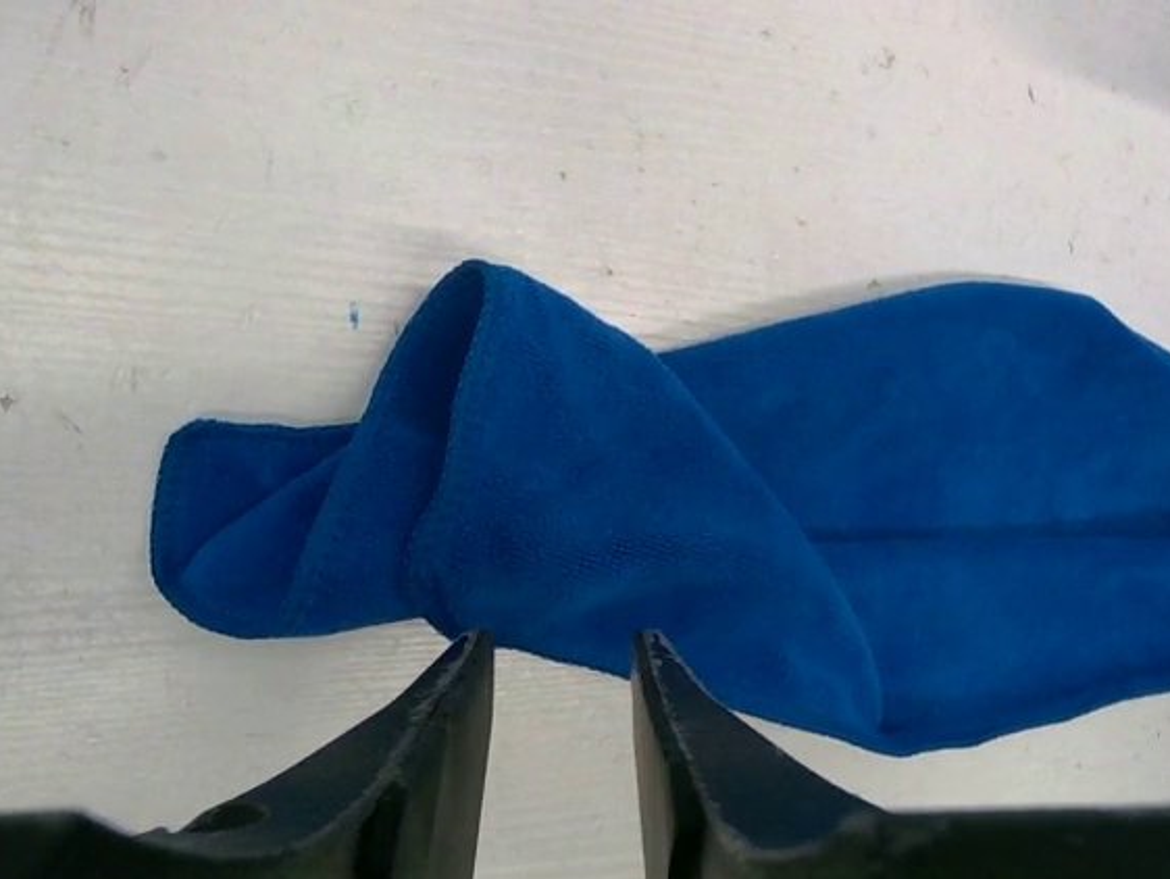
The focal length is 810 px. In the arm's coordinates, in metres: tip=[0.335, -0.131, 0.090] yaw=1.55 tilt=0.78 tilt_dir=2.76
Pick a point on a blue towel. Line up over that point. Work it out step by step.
Blue towel: pixel (954, 515)
Where the gripper would land: (498, 579)
Error right in the picture ≈ 0.160 m
Error up in the picture ≈ 0.007 m
Picture right, in the arm's axes = (cos(yaw), sin(yaw)) = (cos(1.55), sin(1.55)) = (0.021, 1.000)
Picture up, in the arm's axes = (-sin(yaw), cos(yaw)) = (-1.000, 0.021)
Move = error right * picture right + error up * picture up = 0.160 * (0.021, 1.000) + 0.007 * (-1.000, 0.021) = (-0.004, 0.160) m
New position = tip + move = (0.335, -0.131) + (-0.004, 0.160) = (0.331, 0.029) m
Distance to move = sqrt((-0.004)^2 + 0.160^2) = 0.160 m
Already lined up (within 0.02 m)? 0.160 >= 0.02, so no
